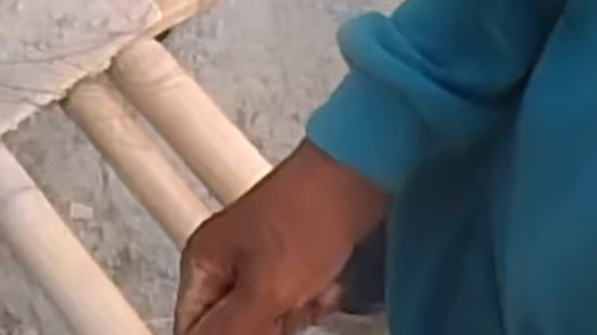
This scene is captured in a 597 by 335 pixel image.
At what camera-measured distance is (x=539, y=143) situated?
41.6cm

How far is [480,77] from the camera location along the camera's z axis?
43.7 cm

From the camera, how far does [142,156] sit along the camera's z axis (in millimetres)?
1441

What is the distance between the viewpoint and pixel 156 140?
1.44 m

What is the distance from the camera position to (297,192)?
45.5 cm

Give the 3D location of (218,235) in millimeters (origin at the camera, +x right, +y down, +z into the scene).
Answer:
(-36, 31, 473)

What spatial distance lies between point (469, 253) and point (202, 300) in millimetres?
134

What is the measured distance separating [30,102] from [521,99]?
40.61 inches

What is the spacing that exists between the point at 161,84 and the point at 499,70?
104.0 centimetres

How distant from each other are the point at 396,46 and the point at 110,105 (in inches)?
40.51

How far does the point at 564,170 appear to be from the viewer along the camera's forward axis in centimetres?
38.8

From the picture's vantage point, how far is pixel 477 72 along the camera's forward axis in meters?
0.44

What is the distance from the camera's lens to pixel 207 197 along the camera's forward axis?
1463 mm

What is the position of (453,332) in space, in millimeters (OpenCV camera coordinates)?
(76, 81, 524)

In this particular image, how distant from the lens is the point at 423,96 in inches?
17.29

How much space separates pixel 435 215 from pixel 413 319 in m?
0.06

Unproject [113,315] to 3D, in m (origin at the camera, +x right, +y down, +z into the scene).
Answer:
(-0.231, 0.184, 1.303)

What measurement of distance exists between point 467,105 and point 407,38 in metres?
0.04
